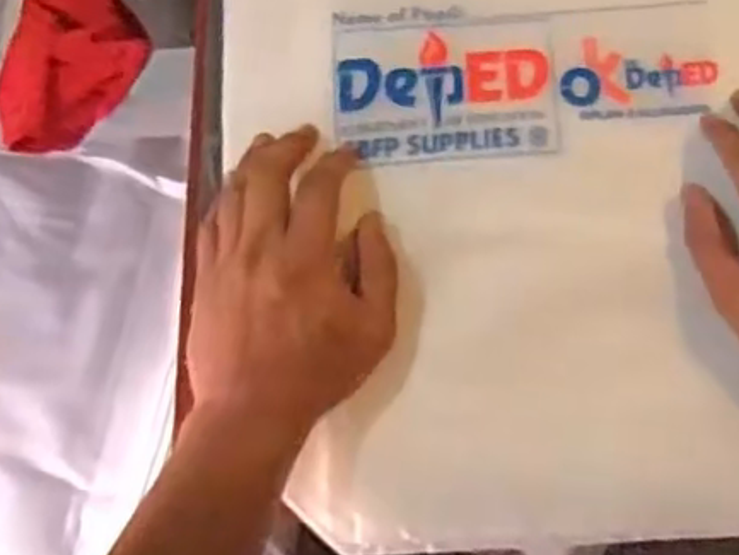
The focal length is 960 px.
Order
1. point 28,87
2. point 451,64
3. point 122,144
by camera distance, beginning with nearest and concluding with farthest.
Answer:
point 451,64 → point 28,87 → point 122,144

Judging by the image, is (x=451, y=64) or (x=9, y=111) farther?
(x=9, y=111)

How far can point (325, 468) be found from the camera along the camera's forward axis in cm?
52.3

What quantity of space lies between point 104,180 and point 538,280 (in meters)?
0.515

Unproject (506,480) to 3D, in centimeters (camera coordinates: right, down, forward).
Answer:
(7.3, 10.4, 51.7)

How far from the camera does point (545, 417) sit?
525 millimetres

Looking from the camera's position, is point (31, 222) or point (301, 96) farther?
point (31, 222)

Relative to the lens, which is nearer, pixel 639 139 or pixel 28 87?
pixel 639 139

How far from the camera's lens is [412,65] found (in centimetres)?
56.3

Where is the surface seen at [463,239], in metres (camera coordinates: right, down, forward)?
(0.054, -0.022, 0.544)

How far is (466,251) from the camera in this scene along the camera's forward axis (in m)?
0.543

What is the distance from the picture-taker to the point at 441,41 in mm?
563

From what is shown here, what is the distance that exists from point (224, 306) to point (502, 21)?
23.3 cm

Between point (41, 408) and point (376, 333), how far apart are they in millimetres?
491

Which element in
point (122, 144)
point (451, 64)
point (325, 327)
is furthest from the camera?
point (122, 144)

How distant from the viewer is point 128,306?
89.4 cm

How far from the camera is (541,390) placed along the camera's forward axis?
1.735 feet

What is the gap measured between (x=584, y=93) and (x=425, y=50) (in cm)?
9.8

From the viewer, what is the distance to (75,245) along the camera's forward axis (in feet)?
3.035

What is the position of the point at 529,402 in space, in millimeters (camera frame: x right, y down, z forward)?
(88, 66, 528)

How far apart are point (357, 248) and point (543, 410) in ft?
0.436

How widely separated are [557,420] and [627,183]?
0.449 ft

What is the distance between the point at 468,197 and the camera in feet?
1.794
